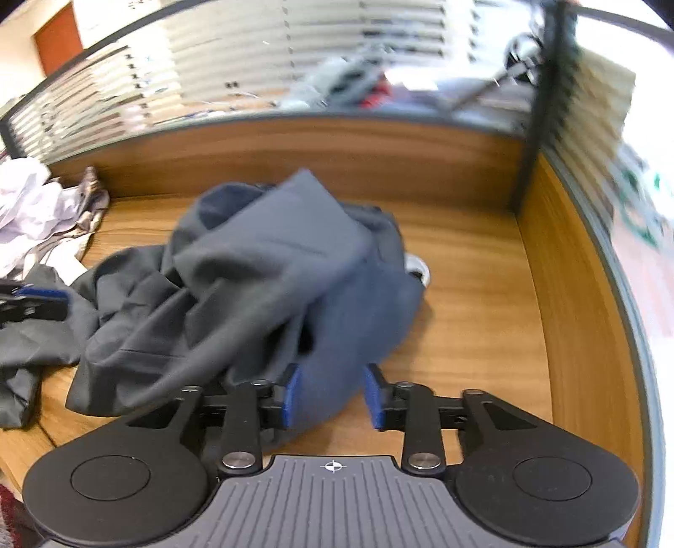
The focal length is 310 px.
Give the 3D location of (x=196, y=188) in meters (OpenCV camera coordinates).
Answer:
(-0.256, -0.185, 0.526)

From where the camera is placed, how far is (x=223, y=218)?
0.41 meters

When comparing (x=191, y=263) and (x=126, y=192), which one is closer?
(x=191, y=263)

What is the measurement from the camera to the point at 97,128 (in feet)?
1.42

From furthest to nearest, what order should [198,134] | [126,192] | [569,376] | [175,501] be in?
[126,192] > [198,134] > [569,376] > [175,501]

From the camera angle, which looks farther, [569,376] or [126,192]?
[126,192]

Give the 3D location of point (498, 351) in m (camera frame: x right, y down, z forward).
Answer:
(0.190, 0.074, 0.309)

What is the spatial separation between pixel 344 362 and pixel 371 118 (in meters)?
0.32

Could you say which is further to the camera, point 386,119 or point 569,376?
point 386,119

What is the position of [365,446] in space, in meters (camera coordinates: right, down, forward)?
(0.032, 0.152, 0.264)

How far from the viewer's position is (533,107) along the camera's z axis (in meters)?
0.30

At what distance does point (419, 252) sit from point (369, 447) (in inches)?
10.02

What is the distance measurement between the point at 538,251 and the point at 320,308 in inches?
12.55

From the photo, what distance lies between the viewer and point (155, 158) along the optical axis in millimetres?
476

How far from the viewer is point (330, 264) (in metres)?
0.25

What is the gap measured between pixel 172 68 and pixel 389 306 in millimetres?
463

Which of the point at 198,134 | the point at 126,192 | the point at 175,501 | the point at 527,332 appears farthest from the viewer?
the point at 126,192

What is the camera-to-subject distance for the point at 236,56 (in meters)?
0.32

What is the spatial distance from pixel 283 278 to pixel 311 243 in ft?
0.14

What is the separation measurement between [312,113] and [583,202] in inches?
14.61

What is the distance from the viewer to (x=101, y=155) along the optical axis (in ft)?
1.56

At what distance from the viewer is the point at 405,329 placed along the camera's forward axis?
295 millimetres

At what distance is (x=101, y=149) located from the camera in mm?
463
